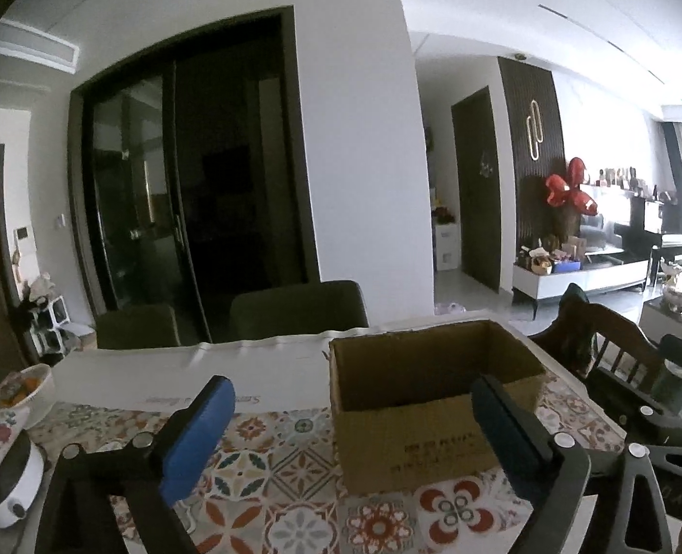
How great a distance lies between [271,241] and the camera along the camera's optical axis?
63.32 inches

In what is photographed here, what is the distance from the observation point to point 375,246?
1474 mm

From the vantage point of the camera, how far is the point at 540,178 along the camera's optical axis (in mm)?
2126

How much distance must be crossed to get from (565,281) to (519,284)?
0.429 meters

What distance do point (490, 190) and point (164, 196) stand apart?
9.188ft

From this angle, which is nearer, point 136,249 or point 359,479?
point 359,479

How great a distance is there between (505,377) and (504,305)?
7.952 feet

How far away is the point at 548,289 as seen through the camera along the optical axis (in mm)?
1979

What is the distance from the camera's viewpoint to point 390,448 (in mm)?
261

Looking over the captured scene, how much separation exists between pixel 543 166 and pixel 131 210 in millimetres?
3168

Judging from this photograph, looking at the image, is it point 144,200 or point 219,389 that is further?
point 144,200

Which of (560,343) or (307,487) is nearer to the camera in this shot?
(307,487)

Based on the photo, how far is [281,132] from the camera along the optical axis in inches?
54.87

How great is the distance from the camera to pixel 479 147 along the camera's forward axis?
105.74 inches

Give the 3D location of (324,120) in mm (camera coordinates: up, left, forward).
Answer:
(753, 86, 1291)

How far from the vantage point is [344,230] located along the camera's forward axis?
4.729 ft

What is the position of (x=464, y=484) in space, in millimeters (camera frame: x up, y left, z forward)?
(-251, -150, 276)
